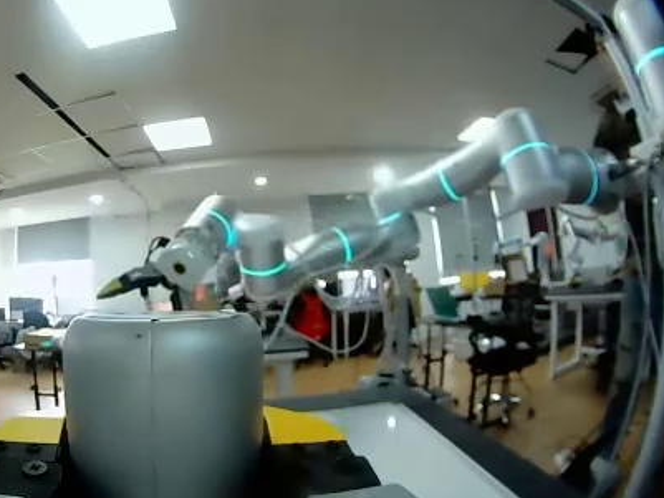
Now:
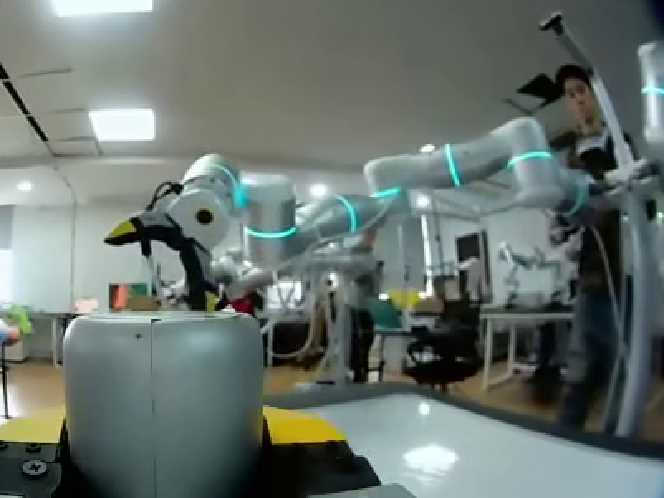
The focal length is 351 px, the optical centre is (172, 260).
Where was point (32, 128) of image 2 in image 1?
[92, 147]
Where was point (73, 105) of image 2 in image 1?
[126, 122]
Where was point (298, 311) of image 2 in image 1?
[373, 300]
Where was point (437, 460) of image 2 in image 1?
hidden
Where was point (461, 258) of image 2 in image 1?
[532, 233]
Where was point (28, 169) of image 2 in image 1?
[96, 183]
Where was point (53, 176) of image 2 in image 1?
[122, 187]
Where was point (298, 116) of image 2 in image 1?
[346, 104]
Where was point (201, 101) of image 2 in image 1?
[247, 103]
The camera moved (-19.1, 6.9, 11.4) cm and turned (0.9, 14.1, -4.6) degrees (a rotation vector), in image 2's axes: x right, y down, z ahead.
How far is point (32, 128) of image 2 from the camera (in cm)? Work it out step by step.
Match in image 1: (92, 147)
Lens distortion: too large to triangulate
Depth ≈ 310.4 cm
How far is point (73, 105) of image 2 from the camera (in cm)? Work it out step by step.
Match in image 1: (126, 122)
Lens distortion: too large to triangulate
Depth ≈ 278.4 cm
